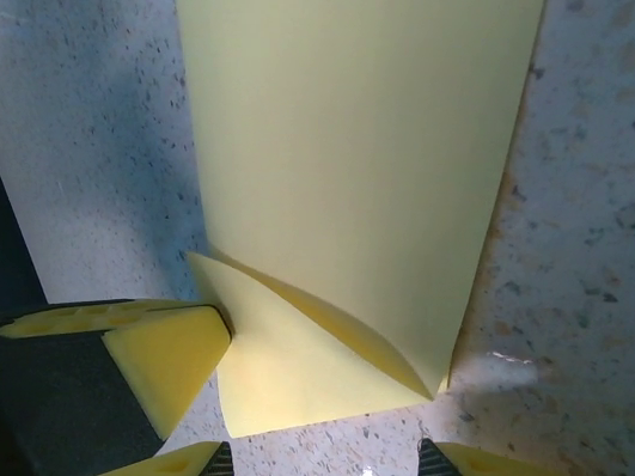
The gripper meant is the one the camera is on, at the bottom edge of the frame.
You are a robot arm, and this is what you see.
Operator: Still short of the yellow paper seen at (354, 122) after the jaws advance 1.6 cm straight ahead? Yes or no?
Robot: yes
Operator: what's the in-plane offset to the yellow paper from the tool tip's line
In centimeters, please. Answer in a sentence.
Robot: The gripper is lined up with the yellow paper once it moves 0.5 cm to the right and 6.2 cm up.
